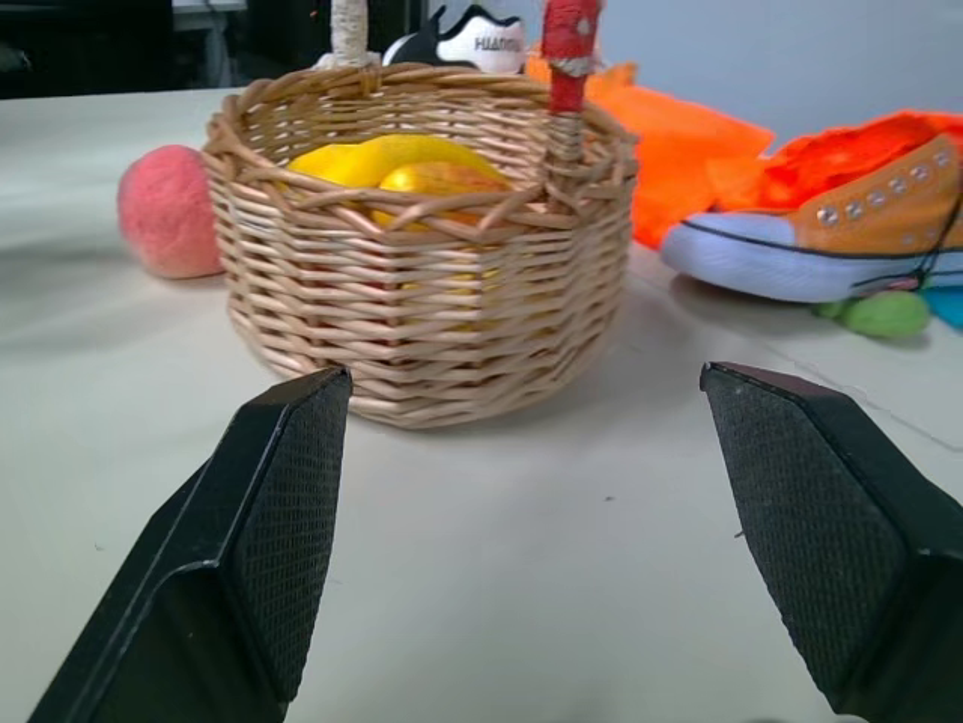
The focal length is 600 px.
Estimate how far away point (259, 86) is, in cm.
28.6
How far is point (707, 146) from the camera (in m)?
0.494
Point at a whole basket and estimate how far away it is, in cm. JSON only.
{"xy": [459, 323], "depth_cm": 21.6}
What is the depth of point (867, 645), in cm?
6.2
